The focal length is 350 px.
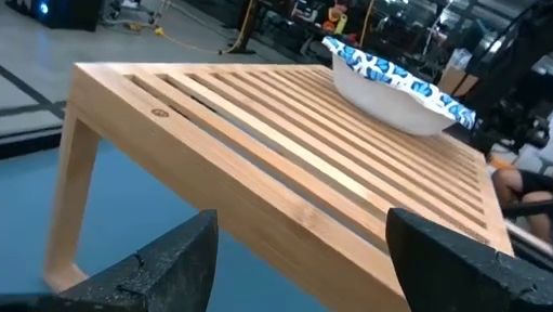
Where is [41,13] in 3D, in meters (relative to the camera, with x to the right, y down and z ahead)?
(-2.021, -1.224, 2.984)

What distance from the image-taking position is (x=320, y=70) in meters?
0.470

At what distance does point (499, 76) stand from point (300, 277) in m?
0.618

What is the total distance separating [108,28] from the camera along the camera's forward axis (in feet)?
11.101

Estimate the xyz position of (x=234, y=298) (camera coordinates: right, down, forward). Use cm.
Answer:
(-3.9, 13.2, 32.0)

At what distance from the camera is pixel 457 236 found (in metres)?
0.084

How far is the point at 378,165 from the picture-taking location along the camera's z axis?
0.798 feet

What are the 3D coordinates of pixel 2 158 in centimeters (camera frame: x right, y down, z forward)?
(-28.0, 0.3, 35.1)

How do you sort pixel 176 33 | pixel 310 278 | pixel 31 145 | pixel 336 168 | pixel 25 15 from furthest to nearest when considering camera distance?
pixel 176 33, pixel 25 15, pixel 31 145, pixel 336 168, pixel 310 278

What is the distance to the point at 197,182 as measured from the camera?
166mm

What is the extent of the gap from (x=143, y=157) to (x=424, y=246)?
141 mm

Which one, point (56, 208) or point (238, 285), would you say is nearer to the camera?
point (56, 208)

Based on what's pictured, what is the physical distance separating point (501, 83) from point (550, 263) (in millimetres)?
354

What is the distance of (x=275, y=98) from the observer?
0.284 metres

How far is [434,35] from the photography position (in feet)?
11.459

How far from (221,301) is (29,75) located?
251.7 centimetres

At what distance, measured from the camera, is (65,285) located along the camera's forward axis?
0.825ft

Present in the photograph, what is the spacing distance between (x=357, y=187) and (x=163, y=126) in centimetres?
10.9

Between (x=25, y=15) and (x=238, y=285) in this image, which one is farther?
(x=25, y=15)

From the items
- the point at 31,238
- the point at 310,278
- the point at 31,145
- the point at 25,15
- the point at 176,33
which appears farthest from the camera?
the point at 176,33

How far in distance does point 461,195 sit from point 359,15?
12.096 ft

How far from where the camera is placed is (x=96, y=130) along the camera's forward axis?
18.8 centimetres

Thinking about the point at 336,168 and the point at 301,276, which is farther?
the point at 336,168
